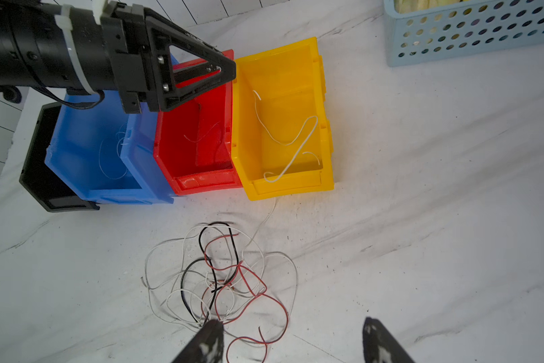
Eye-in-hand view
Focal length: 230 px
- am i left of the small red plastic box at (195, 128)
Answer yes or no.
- no
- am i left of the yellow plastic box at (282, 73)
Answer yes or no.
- no
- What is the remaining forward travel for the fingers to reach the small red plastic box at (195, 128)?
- 347 mm
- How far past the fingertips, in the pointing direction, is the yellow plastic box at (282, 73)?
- 309 mm
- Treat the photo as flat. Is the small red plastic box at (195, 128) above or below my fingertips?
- above
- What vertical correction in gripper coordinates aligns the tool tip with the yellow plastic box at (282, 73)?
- up 98 mm
